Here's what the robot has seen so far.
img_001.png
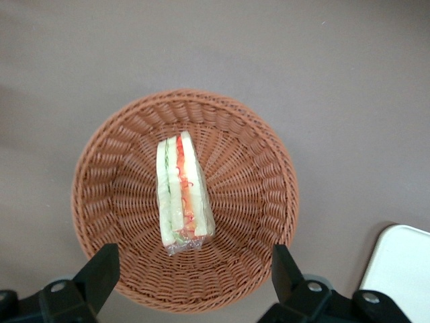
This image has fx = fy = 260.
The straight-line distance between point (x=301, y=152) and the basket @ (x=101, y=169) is 28.6 cm.
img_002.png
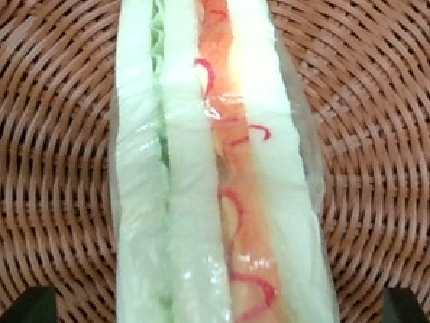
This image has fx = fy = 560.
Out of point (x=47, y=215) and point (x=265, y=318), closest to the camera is point (x=265, y=318).
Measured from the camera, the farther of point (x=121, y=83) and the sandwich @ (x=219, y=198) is point (x=121, y=83).
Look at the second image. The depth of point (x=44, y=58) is 22.8 cm.
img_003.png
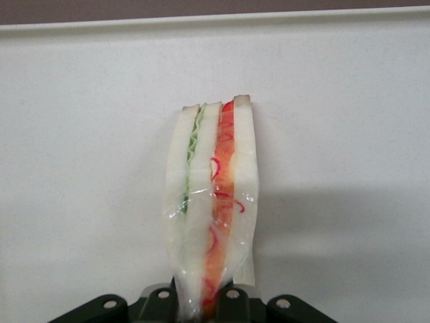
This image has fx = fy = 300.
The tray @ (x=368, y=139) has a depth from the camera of 20.9 cm.
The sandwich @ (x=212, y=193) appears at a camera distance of 13.8 cm.
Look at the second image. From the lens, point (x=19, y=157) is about 23.8 cm away.
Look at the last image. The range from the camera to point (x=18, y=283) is 23.1 cm.
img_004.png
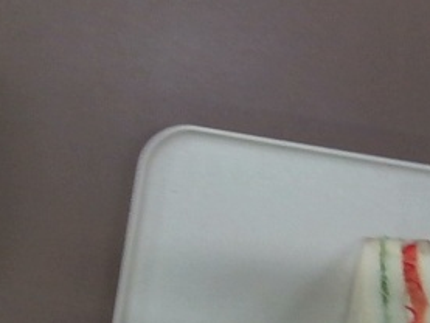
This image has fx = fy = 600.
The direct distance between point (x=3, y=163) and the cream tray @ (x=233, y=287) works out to 18.3 cm.
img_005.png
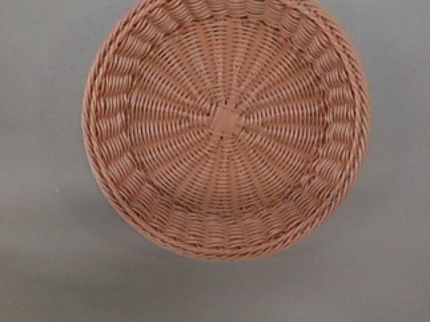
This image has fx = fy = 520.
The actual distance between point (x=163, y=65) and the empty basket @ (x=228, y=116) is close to 8.9 cm.
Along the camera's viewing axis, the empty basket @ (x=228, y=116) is 57.6 cm out.
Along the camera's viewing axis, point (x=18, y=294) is 62.1 cm out.
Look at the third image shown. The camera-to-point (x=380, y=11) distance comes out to 20.4 cm.
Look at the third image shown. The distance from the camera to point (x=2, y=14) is 22.1 cm.
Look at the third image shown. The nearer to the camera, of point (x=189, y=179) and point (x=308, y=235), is point (x=189, y=179).
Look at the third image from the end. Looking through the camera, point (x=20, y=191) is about 22.6 cm away.
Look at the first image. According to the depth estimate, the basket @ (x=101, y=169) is 35.2 cm from the camera.
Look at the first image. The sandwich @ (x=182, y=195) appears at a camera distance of 28.3 cm.
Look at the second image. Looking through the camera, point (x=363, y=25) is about 21.8 cm away.
